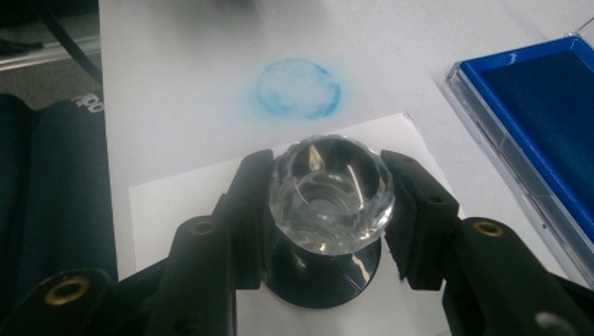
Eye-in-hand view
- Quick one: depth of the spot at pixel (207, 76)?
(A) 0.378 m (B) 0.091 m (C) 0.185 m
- C
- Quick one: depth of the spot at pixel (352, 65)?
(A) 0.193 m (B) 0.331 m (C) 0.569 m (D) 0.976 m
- A
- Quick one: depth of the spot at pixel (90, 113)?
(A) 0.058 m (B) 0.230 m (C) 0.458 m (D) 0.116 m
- B
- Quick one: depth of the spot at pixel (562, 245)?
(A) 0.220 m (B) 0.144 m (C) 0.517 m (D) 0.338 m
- B
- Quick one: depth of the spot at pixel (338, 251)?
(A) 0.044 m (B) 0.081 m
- B
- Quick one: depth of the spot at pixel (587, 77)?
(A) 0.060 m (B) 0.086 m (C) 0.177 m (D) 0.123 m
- C
